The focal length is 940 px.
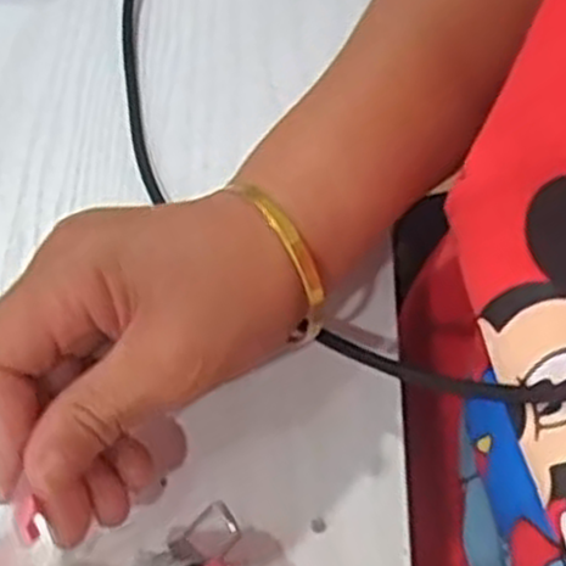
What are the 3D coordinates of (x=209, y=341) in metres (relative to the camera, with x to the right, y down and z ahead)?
(-0.021, 0.016, 0.265)

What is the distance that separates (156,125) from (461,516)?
196 millimetres

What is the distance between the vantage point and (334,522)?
31.1cm

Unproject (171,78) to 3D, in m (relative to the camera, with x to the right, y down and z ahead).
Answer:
(-0.049, -0.090, 0.405)

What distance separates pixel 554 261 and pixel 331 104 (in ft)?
0.302

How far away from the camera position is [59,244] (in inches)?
10.37

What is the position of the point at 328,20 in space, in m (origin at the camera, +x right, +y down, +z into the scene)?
(0.020, -0.120, 0.421)

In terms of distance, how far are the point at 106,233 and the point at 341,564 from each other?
0.127 metres

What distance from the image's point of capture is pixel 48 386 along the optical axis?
274 millimetres

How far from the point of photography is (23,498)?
0.269 m

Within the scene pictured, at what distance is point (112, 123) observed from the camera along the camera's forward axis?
15.32 inches

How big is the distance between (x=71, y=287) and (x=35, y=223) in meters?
0.118

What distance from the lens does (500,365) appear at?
0.281 metres

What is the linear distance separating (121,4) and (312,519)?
0.247 m

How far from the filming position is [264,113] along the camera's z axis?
15.52 inches

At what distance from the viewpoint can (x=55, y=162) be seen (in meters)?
0.380

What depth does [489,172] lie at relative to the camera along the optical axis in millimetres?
283
